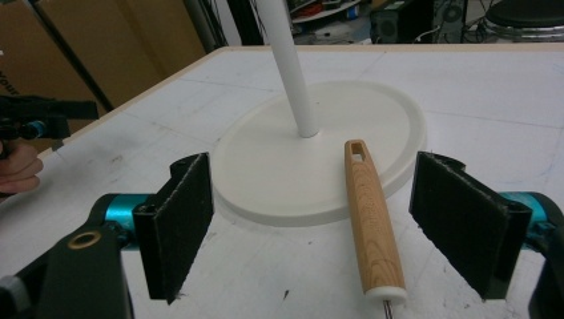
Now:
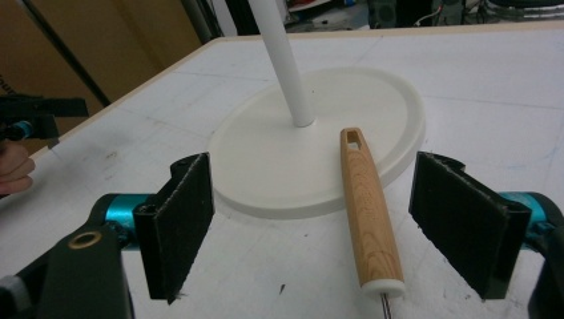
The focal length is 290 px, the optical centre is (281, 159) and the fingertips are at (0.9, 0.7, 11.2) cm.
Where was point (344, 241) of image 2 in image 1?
[348, 249]
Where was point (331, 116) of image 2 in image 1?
[336, 127]
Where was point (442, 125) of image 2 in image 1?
[443, 140]
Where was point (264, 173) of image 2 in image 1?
[269, 181]
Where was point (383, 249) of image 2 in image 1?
[386, 257]
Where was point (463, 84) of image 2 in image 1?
[464, 101]
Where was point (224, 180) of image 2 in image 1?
[228, 186]
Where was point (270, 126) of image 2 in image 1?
[275, 136]
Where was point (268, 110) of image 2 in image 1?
[273, 120]
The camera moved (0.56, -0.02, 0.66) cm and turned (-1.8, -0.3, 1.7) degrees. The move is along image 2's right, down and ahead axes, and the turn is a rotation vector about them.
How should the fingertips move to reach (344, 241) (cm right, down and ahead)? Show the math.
Match in image 1: (348, 249)
Lens distortion: small
Without the rotation = (348, 249) rotated by (1.8, 0.3, -1.7) degrees = (351, 237)
Disparity in x = 351 - 344 = 7 px, too small to triangulate
Estimated depth ≈ 18.0 cm
Right of the camera = (x - centre x) * depth / focal length = (344 - 281) * 18.0 / 290 = 3.9 cm
Down from the camera = (y - centre y) * depth / focal length = (241 - 159) * 18.0 / 290 = 5.1 cm
Offset = (right, down, depth) - fingertips = (3.9, 5.1, 18.0) - (0.9, 0.7, 11.2) = (3.0, 4.4, 6.8) cm
Between the fingers? no
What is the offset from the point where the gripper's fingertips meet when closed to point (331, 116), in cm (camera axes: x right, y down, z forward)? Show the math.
Match in image 1: (336, 127)
Lens distortion: small
Without the rotation = (336, 127) rotated by (1.8, 0.3, -1.7) degrees = (337, 116)
Disparity in x = 337 - 331 = 6 px, too small to triangulate
Estimated depth ≈ 26.4 cm
Right of the camera = (x - centre x) * depth / focal length = (331 - 281) * 26.4 / 290 = 4.6 cm
Down from the camera = (y - centre y) * depth / focal length = (116 - 159) * 26.4 / 290 = -3.9 cm
Offset = (right, down, depth) - fingertips = (4.6, -3.9, 26.4) - (0.9, 0.7, 11.2) = (3.7, -4.6, 15.2) cm
Between the fingers? no
